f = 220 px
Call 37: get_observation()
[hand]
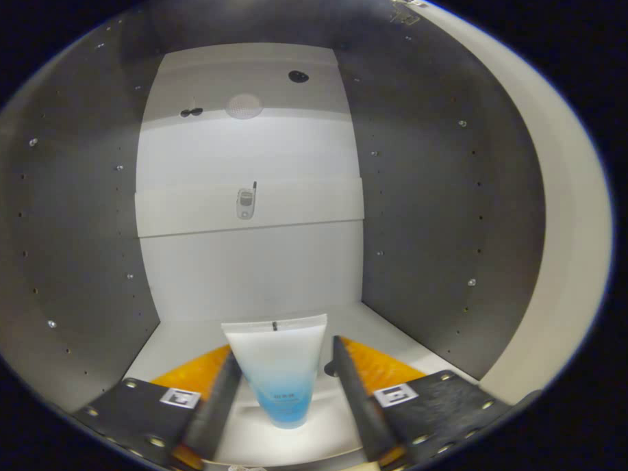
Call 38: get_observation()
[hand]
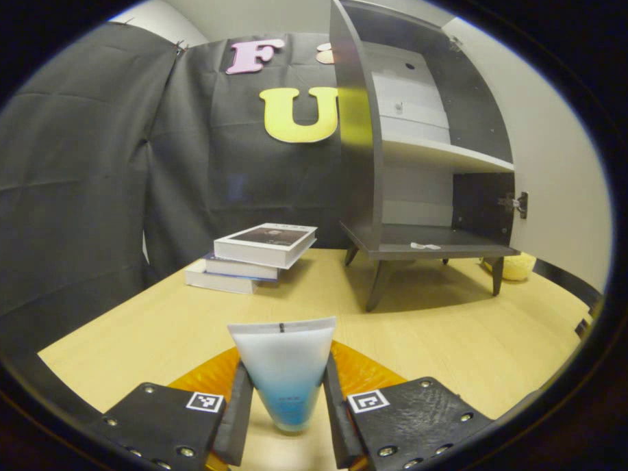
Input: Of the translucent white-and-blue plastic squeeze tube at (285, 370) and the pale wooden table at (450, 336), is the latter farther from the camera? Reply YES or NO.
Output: YES
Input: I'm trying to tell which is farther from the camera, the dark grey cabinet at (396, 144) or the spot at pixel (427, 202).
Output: spot at pixel (427, 202)
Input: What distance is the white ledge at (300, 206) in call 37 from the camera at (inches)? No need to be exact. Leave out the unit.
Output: 13
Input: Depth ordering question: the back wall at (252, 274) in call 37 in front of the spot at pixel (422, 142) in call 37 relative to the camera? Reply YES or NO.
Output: NO
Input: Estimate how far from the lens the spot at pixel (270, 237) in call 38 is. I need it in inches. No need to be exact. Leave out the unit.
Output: 19
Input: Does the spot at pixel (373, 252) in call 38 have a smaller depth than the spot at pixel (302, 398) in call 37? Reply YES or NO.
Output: NO
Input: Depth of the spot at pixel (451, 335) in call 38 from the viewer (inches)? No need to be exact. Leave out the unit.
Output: 11
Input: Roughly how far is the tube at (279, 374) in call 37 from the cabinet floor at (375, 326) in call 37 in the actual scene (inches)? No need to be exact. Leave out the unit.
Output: 10
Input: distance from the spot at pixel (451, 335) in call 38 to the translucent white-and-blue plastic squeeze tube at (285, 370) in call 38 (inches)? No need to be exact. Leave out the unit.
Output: 14
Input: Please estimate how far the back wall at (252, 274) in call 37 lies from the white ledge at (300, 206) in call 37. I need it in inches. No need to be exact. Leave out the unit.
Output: 6
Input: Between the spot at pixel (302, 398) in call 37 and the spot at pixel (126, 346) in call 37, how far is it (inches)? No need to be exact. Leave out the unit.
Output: 9
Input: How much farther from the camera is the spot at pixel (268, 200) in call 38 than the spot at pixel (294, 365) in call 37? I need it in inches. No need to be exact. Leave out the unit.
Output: 27
